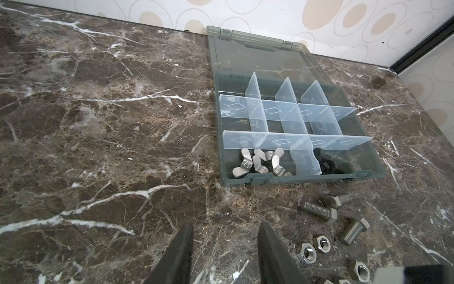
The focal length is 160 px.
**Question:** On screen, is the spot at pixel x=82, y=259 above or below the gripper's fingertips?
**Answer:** below

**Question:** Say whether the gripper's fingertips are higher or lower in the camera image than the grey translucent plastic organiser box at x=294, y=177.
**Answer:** lower

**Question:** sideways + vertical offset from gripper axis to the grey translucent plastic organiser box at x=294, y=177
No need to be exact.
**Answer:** right: 10 centimetres / down: 6 centimetres

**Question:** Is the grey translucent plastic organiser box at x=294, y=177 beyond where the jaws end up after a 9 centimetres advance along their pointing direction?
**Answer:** yep

